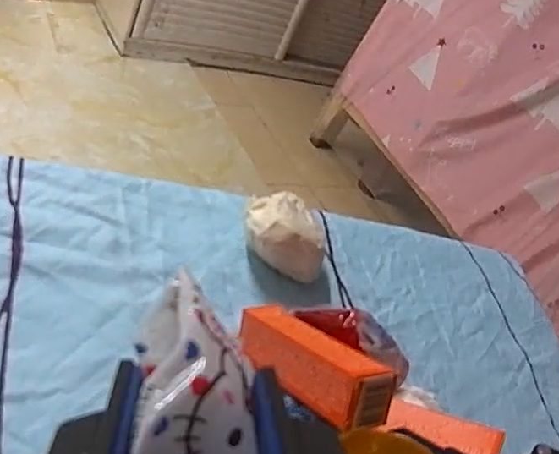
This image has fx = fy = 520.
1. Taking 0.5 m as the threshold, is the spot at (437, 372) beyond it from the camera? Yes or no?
no
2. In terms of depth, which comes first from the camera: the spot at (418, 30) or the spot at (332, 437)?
the spot at (332, 437)
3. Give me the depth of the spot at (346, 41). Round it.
2.6 m
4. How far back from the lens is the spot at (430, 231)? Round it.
1.9 m
